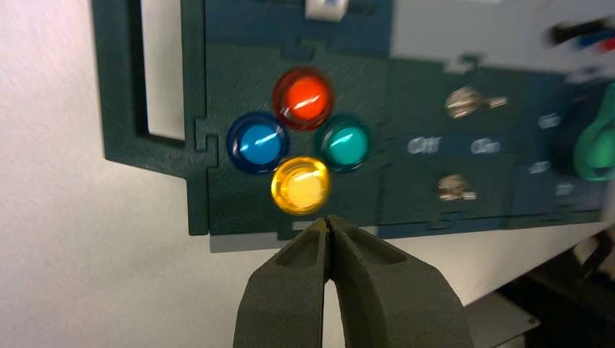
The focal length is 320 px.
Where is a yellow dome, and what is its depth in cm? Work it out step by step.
Position in the image: (302, 184)
Endpoints: (270, 185), (330, 185)
Size in the image = 330 − 270 = 60 px
True size ≈ 3.3 cm
Distance from the camera = focal length × true size / size in the image = 320 × 3.3 / 60 = 17.6 cm
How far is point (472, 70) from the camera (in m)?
0.192
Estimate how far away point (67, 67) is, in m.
0.209
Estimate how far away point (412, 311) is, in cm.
7.0
